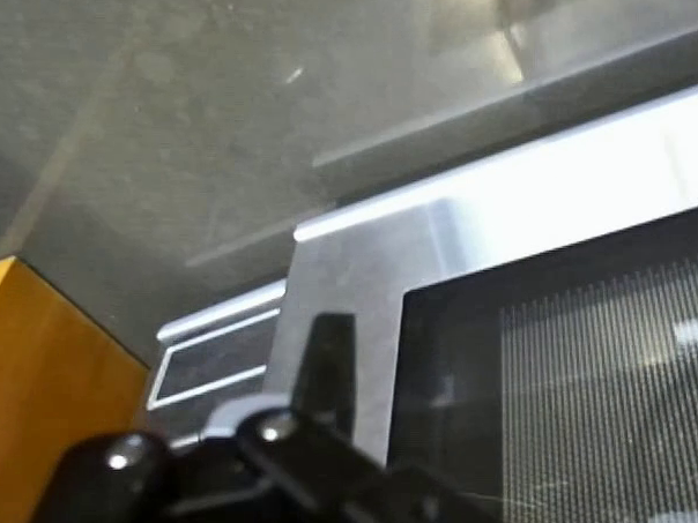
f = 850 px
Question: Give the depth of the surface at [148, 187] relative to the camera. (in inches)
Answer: 13.7 in

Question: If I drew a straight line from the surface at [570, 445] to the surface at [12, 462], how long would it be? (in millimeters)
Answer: 246 mm

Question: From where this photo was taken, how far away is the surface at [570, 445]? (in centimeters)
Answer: 20.8 cm

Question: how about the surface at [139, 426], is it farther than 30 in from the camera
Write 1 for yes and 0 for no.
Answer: 0

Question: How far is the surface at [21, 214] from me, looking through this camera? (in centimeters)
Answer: 37.1 cm

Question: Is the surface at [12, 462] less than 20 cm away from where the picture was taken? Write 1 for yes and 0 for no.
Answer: 0

